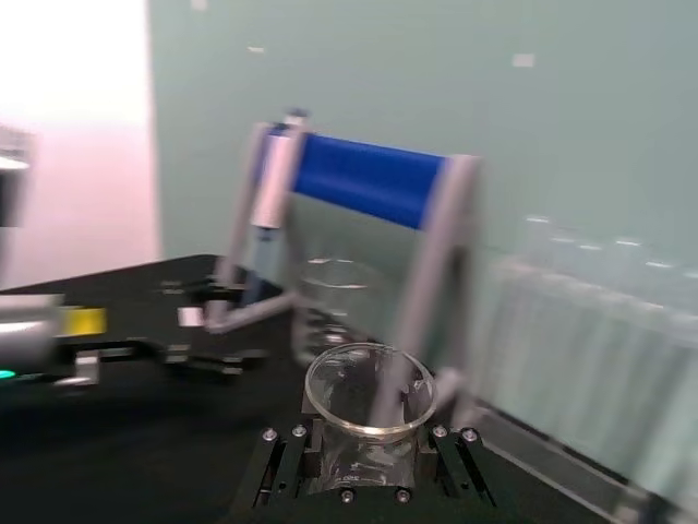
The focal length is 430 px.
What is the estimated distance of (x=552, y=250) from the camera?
363mm

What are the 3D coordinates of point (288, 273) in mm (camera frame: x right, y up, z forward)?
(-95, -18, 705)

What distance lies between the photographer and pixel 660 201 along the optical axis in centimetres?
34.5

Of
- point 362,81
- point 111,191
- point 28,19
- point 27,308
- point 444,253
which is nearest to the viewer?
point 27,308

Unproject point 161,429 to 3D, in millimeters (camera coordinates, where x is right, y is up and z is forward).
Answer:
(-173, -157, 401)

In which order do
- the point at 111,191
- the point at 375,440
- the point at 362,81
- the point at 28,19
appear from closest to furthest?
the point at 375,440, the point at 362,81, the point at 28,19, the point at 111,191

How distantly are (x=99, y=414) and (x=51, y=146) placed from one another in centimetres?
67.7

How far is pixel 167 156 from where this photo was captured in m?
0.95

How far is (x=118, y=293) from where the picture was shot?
2.091 feet

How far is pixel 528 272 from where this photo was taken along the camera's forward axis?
379 mm

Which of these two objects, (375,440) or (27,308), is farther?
(27,308)

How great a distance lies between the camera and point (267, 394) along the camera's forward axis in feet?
1.53

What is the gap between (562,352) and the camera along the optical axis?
424 millimetres

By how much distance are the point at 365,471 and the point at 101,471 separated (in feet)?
1.03

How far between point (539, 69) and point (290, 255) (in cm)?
40.0

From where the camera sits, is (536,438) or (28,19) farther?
(28,19)

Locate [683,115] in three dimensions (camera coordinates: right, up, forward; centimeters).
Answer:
(25.7, 11.2, 32.5)

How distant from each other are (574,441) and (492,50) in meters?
0.40

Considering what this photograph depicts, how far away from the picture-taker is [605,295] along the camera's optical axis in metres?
0.34

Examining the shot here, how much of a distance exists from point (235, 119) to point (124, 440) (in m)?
0.54

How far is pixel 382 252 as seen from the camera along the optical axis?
57.1 cm

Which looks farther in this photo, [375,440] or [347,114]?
[347,114]

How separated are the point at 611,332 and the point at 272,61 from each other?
57.0 cm
